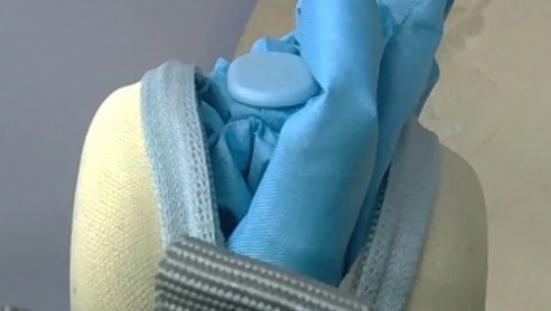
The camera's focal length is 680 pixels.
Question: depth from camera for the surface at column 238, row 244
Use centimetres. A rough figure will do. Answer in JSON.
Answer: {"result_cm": 8}

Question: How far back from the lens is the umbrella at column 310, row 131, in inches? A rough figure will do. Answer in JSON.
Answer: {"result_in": 3}

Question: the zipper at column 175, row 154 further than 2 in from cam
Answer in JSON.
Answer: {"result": true}

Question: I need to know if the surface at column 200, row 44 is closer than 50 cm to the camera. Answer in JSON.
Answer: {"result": false}

